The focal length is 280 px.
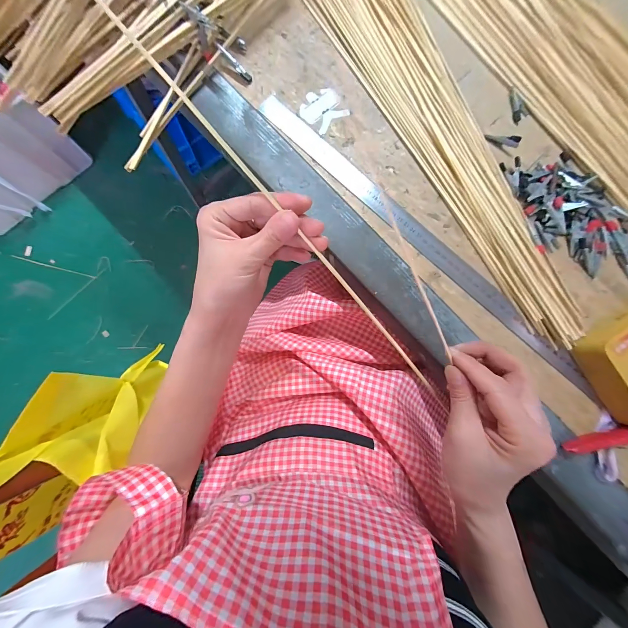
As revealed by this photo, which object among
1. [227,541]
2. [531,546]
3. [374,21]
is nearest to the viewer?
[227,541]

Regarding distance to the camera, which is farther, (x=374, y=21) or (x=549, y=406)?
(x=374, y=21)

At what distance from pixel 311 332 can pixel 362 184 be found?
22.1 centimetres

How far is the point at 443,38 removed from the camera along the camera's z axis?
1.223 ft

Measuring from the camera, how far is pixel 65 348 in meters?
0.858

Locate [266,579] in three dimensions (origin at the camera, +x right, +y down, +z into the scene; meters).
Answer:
(-0.030, 0.165, 0.174)

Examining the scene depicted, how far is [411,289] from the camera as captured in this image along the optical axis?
31.9cm

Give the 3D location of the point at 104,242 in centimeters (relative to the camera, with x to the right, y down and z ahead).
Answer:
(-71.7, -24.4, 94.0)

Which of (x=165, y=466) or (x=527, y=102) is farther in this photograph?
(x=527, y=102)

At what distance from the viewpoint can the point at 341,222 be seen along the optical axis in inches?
12.75

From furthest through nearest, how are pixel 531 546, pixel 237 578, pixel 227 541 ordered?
pixel 531 546, pixel 227 541, pixel 237 578

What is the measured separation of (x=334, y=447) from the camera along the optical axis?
31.5cm

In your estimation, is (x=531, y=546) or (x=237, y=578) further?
(x=531, y=546)

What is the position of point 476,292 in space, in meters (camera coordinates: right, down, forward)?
(0.193, -0.026, 0.330)

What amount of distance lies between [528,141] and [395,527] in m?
0.468

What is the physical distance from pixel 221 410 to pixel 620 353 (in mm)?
480

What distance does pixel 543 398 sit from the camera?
32.1 cm

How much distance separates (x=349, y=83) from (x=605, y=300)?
1.360 feet

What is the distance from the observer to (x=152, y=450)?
0.279m

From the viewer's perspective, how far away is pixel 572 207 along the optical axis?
1.115 ft

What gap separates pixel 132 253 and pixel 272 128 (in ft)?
2.786

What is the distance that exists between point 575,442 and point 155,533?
0.417 metres

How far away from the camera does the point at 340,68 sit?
0.351 m
